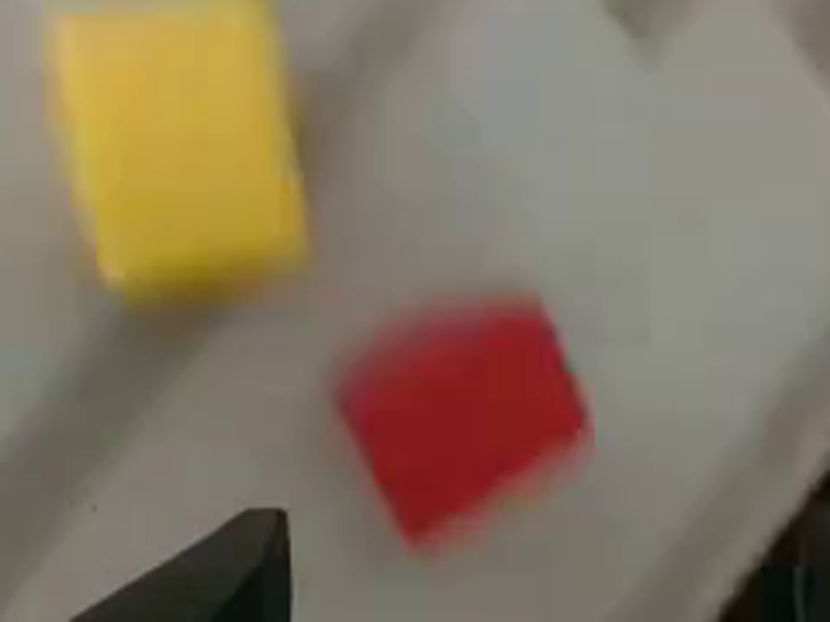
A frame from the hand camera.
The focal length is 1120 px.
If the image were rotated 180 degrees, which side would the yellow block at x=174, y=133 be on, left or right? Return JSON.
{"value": "right"}
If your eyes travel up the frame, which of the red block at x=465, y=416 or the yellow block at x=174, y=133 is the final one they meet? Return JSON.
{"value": "the yellow block"}
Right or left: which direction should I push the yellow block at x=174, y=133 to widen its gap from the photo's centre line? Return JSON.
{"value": "left"}
